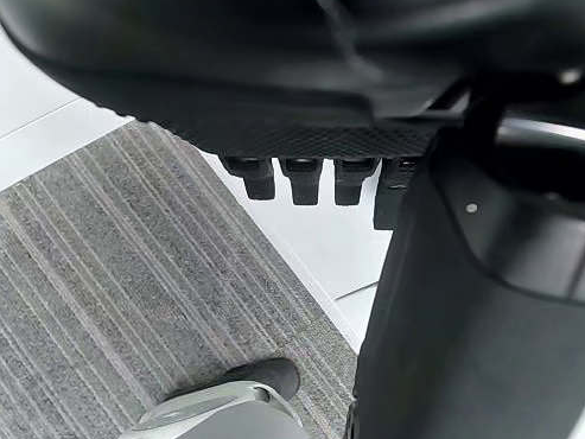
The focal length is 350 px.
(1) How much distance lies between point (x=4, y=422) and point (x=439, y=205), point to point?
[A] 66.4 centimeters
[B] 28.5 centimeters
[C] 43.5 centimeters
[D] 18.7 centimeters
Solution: A
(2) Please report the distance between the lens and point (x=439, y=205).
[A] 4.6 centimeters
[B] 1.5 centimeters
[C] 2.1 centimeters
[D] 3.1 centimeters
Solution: A
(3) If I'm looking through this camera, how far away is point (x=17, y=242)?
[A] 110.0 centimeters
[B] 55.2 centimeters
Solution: B
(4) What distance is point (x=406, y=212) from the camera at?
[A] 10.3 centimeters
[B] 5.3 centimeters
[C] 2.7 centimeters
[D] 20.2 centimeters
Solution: B
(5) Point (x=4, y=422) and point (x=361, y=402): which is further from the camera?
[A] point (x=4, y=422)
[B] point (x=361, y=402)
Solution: A
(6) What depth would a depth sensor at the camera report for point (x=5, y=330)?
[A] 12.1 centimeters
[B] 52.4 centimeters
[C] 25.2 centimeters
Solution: B
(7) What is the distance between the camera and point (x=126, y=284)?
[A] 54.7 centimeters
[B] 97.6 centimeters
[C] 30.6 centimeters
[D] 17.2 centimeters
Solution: A
